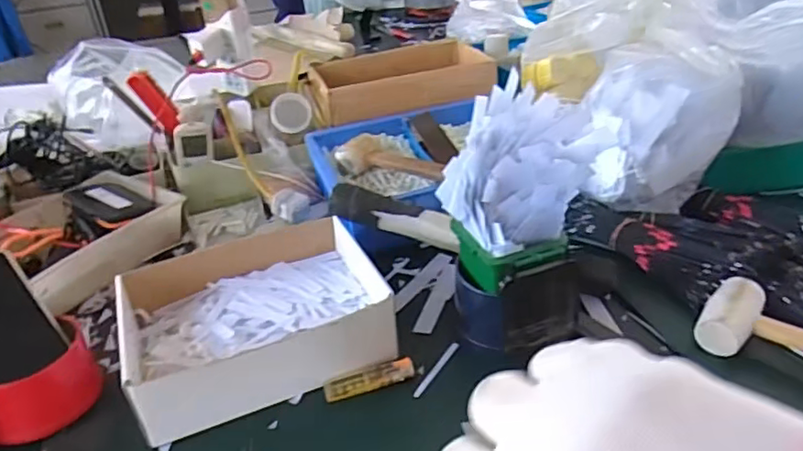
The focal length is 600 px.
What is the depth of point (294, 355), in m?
0.57
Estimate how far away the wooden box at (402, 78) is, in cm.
94.9
